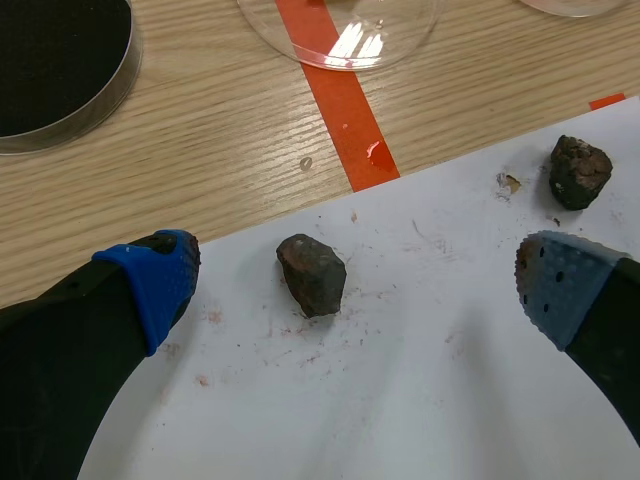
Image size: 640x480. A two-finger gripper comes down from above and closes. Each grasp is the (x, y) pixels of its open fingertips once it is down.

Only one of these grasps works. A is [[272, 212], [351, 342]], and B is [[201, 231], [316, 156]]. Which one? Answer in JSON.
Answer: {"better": "A", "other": "misses"}

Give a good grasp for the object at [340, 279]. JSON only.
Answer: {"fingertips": [[257, 301], [365, 251]]}

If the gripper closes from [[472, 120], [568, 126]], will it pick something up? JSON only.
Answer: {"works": false, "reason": "misses"}

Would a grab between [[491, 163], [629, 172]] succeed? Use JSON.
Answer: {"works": true}

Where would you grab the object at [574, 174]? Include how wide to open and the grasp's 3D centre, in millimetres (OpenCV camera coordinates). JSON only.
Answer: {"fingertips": [[513, 173], [611, 181]], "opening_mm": 43, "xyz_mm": [97, -28, 157]}

